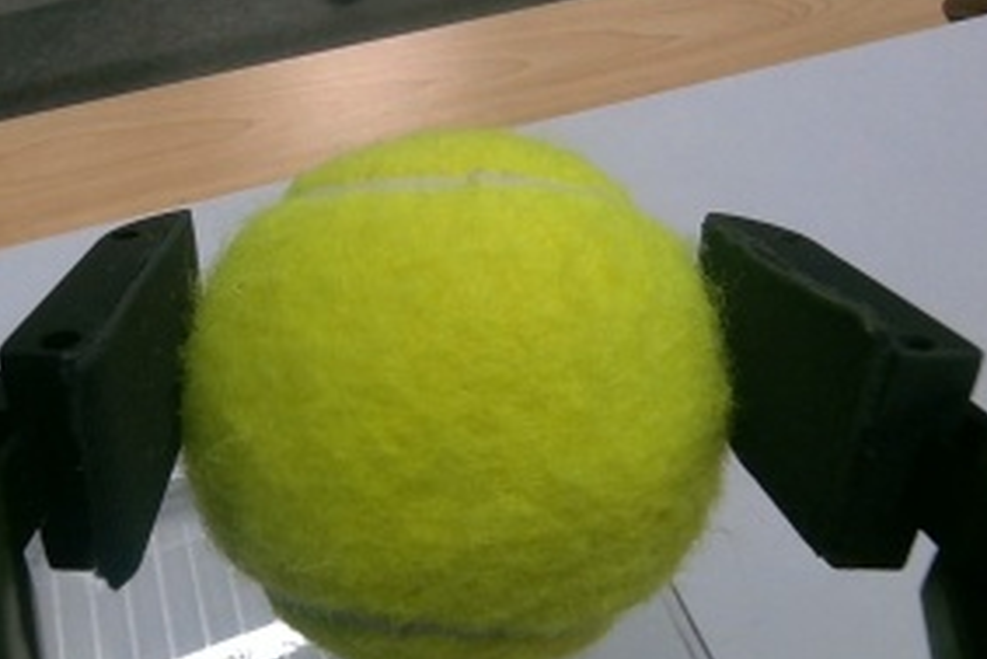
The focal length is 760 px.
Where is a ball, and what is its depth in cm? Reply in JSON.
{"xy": [451, 413], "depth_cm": 8.2}
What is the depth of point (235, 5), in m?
1.455
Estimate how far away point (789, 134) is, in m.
0.336
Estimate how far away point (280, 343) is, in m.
0.088
